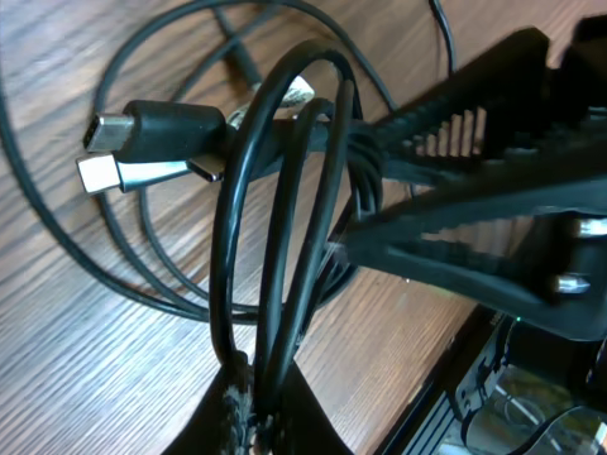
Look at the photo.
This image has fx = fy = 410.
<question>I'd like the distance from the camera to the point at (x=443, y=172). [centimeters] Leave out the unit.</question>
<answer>17.2</answer>
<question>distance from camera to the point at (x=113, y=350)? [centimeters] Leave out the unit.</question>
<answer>18.0</answer>
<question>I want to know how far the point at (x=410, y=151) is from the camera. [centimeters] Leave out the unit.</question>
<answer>17.3</answer>
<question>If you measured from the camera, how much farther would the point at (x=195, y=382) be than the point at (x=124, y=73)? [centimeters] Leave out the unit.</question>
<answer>5.9</answer>
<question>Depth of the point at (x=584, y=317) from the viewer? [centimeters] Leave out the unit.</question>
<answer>12.7</answer>
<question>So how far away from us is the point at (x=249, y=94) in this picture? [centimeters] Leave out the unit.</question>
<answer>20.0</answer>
